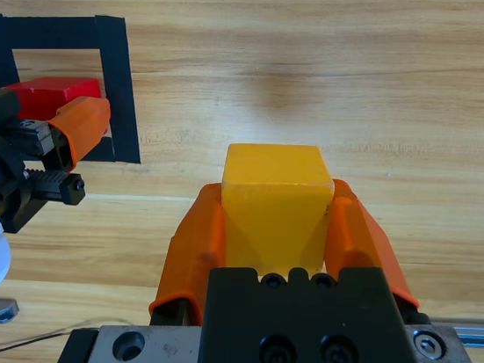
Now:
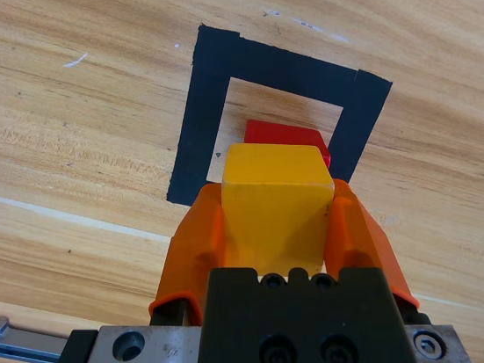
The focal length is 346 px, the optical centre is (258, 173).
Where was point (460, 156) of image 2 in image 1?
[209, 62]
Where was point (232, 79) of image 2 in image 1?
[13, 50]
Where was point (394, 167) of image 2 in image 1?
[163, 87]
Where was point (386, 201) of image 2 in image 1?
[172, 119]
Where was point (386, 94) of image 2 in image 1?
[124, 28]
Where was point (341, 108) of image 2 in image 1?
[98, 50]
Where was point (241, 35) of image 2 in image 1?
[3, 15]
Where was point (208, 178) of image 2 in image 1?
hidden
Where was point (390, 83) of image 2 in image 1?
[123, 19]
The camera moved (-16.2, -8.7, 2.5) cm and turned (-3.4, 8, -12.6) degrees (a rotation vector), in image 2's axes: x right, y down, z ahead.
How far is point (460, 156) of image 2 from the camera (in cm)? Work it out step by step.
Match in image 1: (209, 62)
Lens distortion: small
Corrected for the turn = (209, 62) rotated by (3.4, -8, 12.6) degrees = (186, 22)
Parallax in x = 186 - 460 = -274 px
Pixels from centre = 186 - 258 = -72 px
Depth = (focal length · move right - pixels from centre · move ahead) / parallax = (346 · (-16.2) - (-72) · 2.5) / (-274) = (-5605.2 - (-180)) / (-274) = -5425.2 / (-274) = 19.8 cm
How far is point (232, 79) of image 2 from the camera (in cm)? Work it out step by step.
Match in image 1: (13, 50)
Lens distortion: small
Corrected for the turn = (13, 50) rotated by (3.4, -8, 12.6) degrees = (-35, -54)
Parallax in x = -35 - 232 = -267 px
Pixels from centre = -35 - 258 = -293 px
Depth = (focal length · move right - pixels from centre · move ahead) / parallax = (346 · (-16.2) - (-293) · 2.5) / (-267) = (-5605.2 - (-732.5)) / (-267) = -4872.7 / (-267) = 18.2 cm
